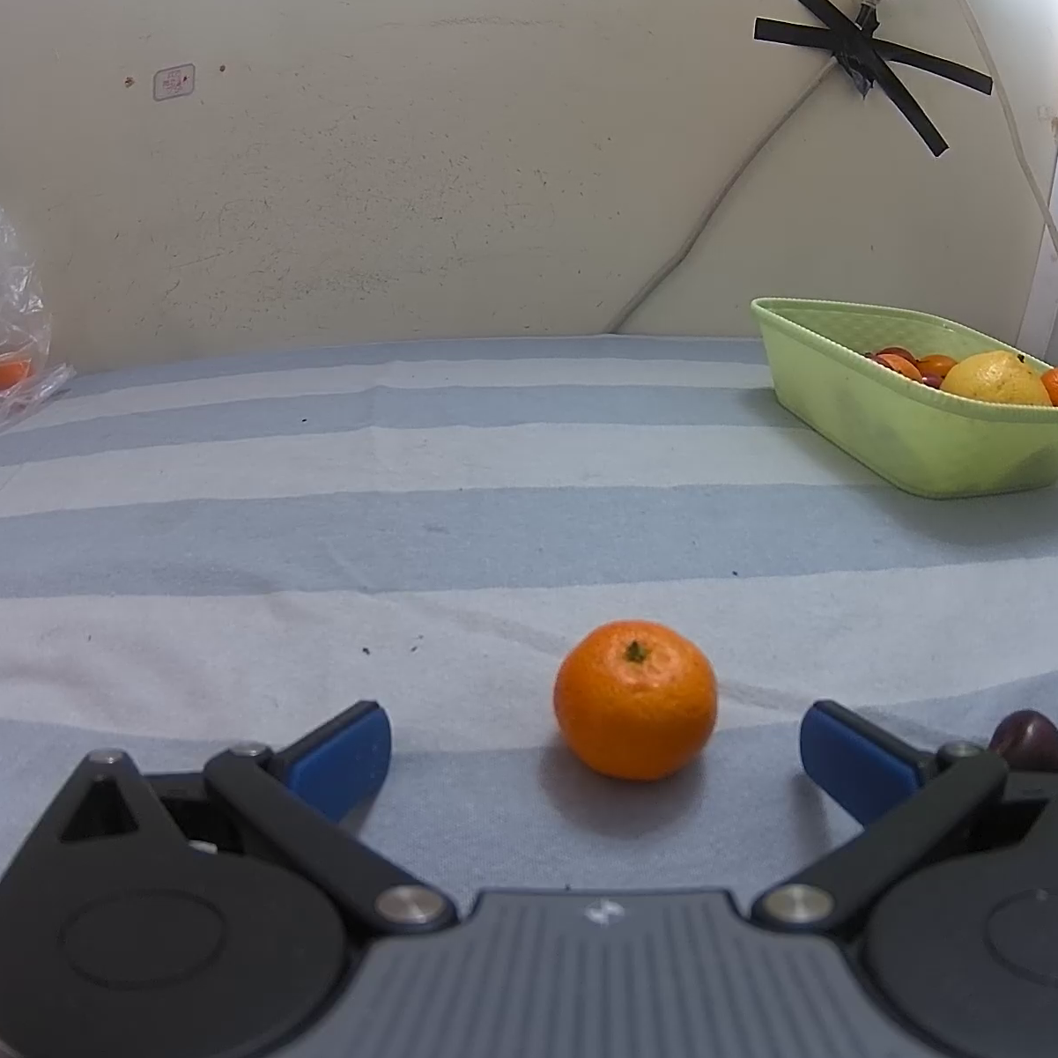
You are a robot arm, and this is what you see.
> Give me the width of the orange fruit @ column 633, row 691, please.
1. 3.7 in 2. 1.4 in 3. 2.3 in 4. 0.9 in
2
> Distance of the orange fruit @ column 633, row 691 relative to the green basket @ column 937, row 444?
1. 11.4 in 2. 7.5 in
2
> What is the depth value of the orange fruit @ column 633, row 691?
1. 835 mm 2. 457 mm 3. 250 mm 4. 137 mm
4
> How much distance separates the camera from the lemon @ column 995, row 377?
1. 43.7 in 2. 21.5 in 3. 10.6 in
3
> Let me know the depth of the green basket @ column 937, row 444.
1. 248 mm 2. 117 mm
1
